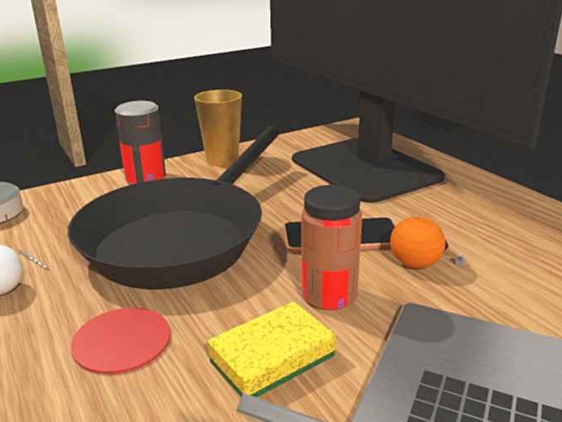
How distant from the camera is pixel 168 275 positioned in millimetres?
618

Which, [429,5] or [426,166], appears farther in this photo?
[426,166]

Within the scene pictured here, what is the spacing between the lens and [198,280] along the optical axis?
65.0 cm

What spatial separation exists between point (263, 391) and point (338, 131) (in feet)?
2.327

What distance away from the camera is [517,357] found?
0.521m

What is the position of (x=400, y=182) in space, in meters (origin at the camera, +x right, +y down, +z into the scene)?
(0.182, -0.044, 0.872)

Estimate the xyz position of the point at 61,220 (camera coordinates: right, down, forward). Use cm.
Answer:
(-31.3, 1.4, 79.8)

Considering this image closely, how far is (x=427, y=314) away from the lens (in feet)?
1.895

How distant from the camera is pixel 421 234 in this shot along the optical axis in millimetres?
644

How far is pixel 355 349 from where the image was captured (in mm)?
549

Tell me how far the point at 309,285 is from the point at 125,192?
0.330 meters

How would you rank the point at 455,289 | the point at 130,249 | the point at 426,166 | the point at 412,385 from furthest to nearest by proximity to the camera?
1. the point at 426,166
2. the point at 130,249
3. the point at 455,289
4. the point at 412,385

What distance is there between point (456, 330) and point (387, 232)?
0.205m

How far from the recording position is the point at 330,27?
3.023 ft

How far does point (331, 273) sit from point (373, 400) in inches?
5.57

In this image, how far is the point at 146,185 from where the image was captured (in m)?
0.802

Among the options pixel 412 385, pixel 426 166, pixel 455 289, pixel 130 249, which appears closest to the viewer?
pixel 412 385

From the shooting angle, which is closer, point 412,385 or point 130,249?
point 412,385

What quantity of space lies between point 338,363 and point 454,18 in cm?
44.7

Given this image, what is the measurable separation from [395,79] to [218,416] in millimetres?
545

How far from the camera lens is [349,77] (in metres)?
0.913

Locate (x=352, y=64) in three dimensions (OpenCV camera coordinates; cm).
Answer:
(11.3, -23.1, 89.7)
